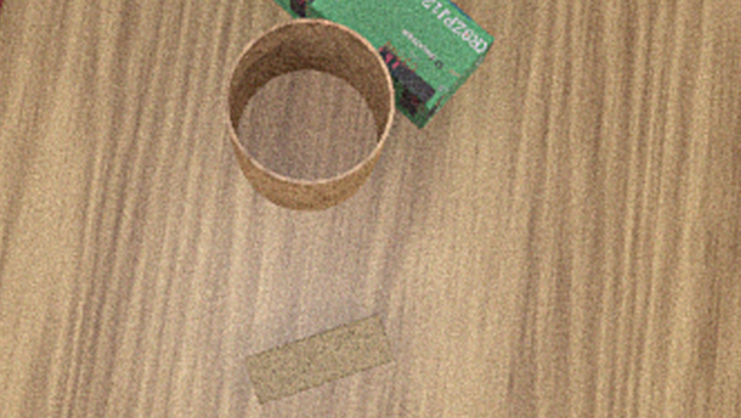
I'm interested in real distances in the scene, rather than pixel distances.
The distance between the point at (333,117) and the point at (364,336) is 10.2 cm.
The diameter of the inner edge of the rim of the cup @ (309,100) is 6.6 cm.
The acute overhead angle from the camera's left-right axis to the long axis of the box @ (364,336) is 19 degrees.
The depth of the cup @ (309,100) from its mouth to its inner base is 7.3 cm.
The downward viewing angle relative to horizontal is 80 degrees.
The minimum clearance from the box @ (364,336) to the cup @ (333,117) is 5.3 cm.
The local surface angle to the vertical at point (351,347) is 90 degrees.
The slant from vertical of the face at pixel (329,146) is 90 degrees.
